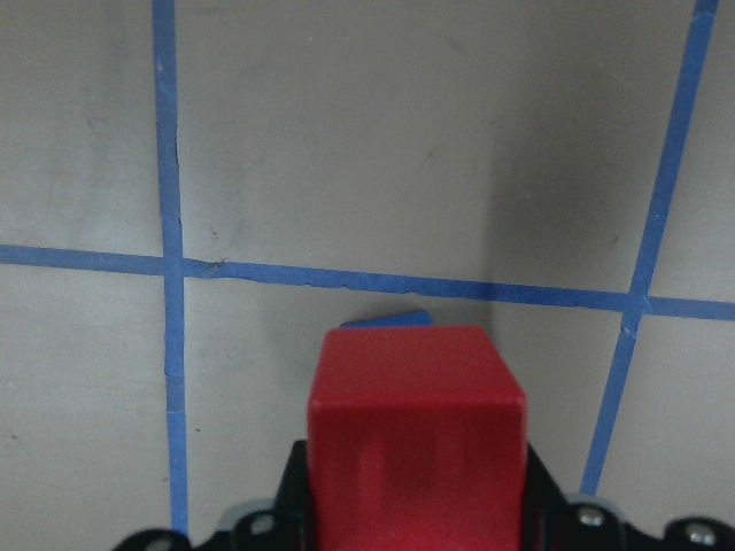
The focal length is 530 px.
(1) I need to know which is nearer the camera, the surface at (x=554, y=475) or the surface at (x=660, y=48).
Solution: the surface at (x=660, y=48)
(2) ok so the surface at (x=95, y=433) and the surface at (x=219, y=212), which one is further away from the camera in this shot
Solution: the surface at (x=95, y=433)
(3) Measure the straight-line distance from the surface at (x=219, y=212) to the surface at (x=554, y=475).
Solution: approx. 237 millimetres
(4) Which is closer: the surface at (x=488, y=517), the surface at (x=381, y=115)?
Solution: the surface at (x=488, y=517)
(5) From where this photo was taken, how far away is the surface at (x=534, y=85)?
Solution: approx. 243 millimetres
